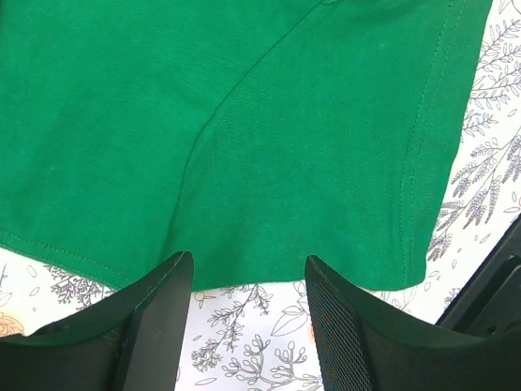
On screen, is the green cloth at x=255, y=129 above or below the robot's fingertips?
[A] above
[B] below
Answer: A
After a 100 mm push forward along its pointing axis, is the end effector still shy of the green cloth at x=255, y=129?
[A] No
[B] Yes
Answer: A
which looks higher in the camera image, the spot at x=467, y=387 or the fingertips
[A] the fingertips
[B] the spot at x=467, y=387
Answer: A
